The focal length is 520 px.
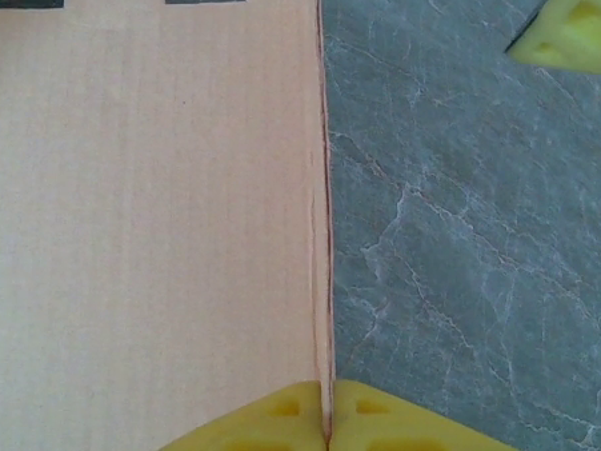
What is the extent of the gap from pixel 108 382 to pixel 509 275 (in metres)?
0.187

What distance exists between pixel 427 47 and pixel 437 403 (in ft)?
0.590

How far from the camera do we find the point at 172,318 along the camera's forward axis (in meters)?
0.129

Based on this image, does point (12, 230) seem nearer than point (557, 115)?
Yes

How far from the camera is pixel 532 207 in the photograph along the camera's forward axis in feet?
0.883

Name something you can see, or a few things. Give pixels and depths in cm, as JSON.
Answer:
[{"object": "paper box", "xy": [109, 188], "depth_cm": 13.4}]

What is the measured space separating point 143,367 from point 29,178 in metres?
0.054

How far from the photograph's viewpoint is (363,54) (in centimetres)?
24.4

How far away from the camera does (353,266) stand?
0.199m

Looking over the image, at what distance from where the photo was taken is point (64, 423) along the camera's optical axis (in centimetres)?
11.9

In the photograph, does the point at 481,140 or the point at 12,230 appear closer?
the point at 12,230

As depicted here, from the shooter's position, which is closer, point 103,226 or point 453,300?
point 103,226

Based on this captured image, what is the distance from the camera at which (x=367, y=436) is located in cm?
7.2

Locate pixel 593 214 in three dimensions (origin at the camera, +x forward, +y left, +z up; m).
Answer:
(0.297, -0.173, 0.007)

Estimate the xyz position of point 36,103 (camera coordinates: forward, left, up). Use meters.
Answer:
(0.137, 0.068, 0.032)

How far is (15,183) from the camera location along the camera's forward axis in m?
0.130

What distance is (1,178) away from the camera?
130 mm

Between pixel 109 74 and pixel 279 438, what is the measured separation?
110mm
